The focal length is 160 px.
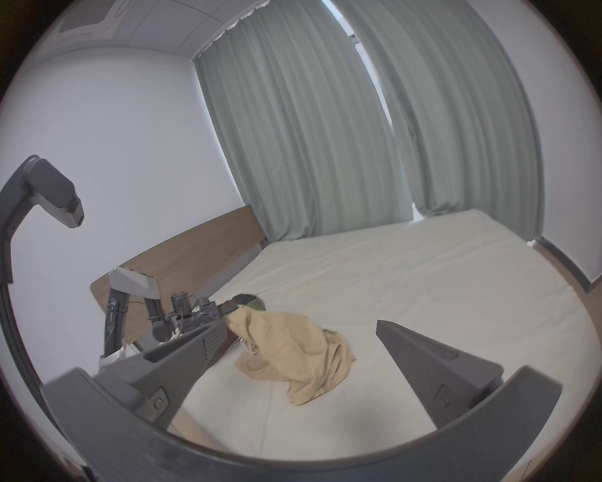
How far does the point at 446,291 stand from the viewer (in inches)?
17.69

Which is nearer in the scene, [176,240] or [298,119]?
[176,240]

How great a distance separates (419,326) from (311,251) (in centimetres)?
90.3

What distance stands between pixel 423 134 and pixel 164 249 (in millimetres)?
1881

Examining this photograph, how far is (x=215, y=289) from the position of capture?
3.806 ft

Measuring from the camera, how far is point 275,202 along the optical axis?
1.548 metres

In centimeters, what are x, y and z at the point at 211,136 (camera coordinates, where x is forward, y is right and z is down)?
(137.2, -91.8, -108.4)

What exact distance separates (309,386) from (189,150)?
1749 mm

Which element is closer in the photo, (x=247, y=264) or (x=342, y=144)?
(x=342, y=144)

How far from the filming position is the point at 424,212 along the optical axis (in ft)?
3.505

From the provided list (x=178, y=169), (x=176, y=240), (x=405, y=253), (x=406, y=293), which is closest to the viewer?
(x=406, y=293)

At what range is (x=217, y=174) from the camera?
1.415 meters

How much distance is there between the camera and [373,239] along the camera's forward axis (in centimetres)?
106.3

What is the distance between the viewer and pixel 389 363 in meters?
0.337

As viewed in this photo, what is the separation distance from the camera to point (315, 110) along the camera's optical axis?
104.2cm

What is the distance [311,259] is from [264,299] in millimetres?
414

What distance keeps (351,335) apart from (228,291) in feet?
2.794

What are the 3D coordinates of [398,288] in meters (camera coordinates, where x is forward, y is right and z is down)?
(0.576, 0.391, 0.187)

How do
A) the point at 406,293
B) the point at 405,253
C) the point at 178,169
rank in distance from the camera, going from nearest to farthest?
1. the point at 406,293
2. the point at 405,253
3. the point at 178,169

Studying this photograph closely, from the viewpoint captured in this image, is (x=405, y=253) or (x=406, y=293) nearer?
(x=406, y=293)

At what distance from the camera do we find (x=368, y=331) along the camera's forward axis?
1.514ft

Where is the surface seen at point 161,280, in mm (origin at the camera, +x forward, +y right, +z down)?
(795, -861, 235)

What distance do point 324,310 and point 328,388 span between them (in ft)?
1.020
